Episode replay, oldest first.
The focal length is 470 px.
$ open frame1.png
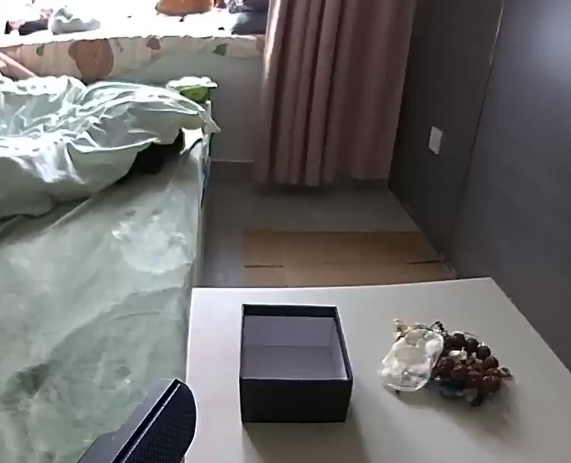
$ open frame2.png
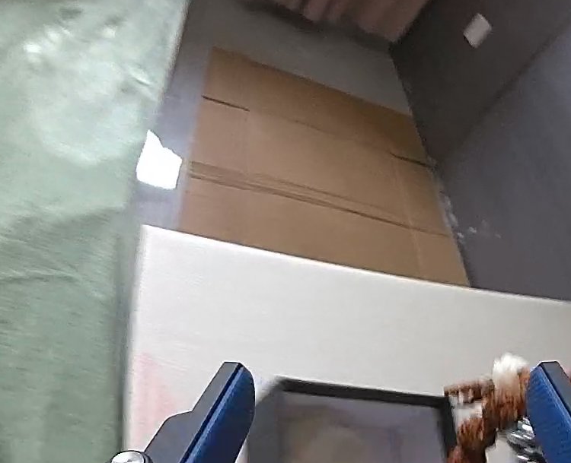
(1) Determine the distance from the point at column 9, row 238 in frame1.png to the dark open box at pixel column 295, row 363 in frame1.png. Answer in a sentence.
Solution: Taking depth into account, the point at column 9, row 238 in frame1.png and the dark open box at pixel column 295, row 363 in frame1.png are 53.0 cm apart.
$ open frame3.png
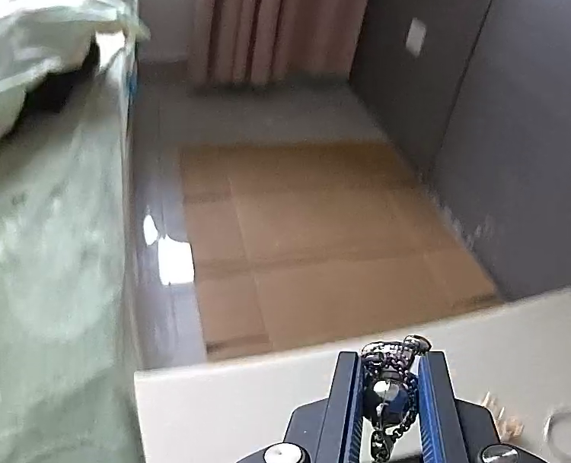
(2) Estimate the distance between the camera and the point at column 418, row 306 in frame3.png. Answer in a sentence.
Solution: From where the picture was taken, the point at column 418, row 306 in frame3.png is about 95.5 cm away.
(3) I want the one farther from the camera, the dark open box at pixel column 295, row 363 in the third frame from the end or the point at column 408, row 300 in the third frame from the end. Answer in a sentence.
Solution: Comparing how far the dark open box at pixel column 295, row 363 in the third frame from the end and the point at column 408, row 300 in the third frame from the end are from the camera, the farther is the point at column 408, row 300 in the third frame from the end.
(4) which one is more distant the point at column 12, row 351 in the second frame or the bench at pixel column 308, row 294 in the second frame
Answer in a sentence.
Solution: Of the point at column 12, row 351 in the second frame and the bench at pixel column 308, row 294 in the second frame, the camera is farther from the bench at pixel column 308, row 294 in the second frame.
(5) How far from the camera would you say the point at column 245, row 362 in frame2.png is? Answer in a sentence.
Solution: The depth of the point at column 245, row 362 in frame2.png is 25.9 cm.
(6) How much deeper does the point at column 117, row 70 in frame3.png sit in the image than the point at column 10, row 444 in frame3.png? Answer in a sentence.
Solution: Along the optical axis, the point at column 117, row 70 in frame3.png is offset behind the point at column 10, row 444 in frame3.png by 47.0 cm.
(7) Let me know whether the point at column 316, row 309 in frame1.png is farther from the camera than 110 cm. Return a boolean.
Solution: false
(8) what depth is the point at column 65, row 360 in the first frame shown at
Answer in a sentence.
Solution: The point at column 65, row 360 in the first frame shown appears at a camera distance of 45.6 cm.
